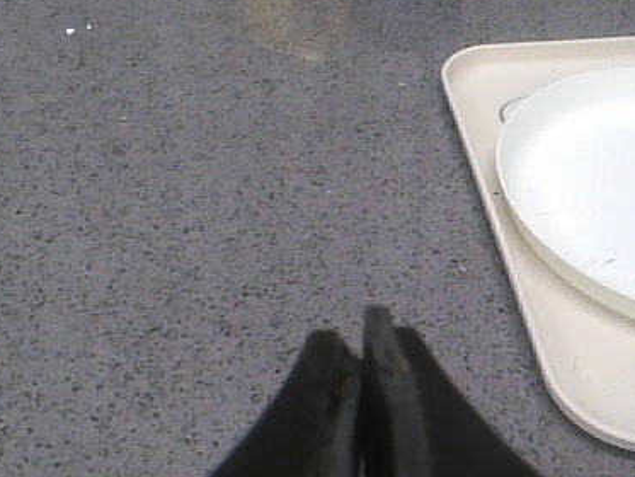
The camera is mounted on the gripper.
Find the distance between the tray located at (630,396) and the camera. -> 31.1 centimeters
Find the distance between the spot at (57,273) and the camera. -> 36.5 centimeters
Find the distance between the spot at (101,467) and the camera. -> 29.7 centimeters
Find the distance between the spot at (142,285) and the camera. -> 35.9 centimeters
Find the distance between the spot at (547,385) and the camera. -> 30.7 centimeters
